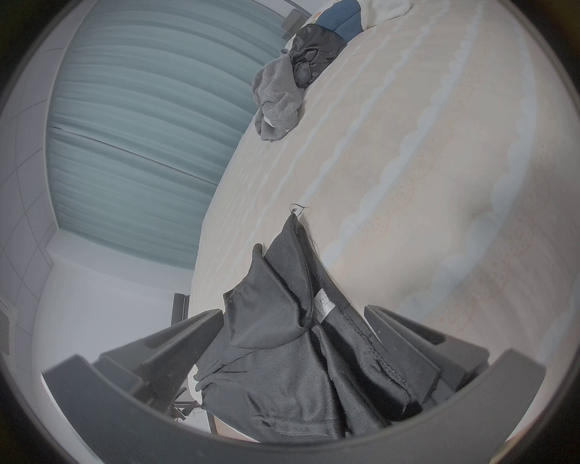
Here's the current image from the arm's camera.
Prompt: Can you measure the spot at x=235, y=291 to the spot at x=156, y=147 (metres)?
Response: Somewhere around 1.608 m.

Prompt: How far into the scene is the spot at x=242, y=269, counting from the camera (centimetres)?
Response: I'd estimate 28.1 cm.

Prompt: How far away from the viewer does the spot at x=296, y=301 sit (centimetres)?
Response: I'd estimate 13.9 cm.

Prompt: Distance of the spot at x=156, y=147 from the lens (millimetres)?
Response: I'd estimate 1035 mm.

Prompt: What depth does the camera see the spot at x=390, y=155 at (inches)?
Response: 4.3 in from the camera.

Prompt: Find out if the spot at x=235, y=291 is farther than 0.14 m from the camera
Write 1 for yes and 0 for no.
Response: 1

